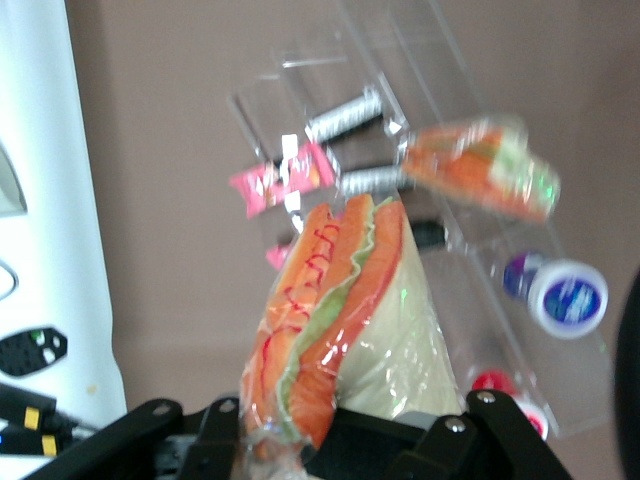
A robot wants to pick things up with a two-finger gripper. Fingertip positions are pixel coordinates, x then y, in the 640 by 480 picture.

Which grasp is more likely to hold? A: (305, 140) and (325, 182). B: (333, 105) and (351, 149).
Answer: B

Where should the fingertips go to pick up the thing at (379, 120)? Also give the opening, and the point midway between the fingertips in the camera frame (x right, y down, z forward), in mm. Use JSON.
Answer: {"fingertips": [[339, 101], [356, 147]], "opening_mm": 51, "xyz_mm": [25, -123, 409]}

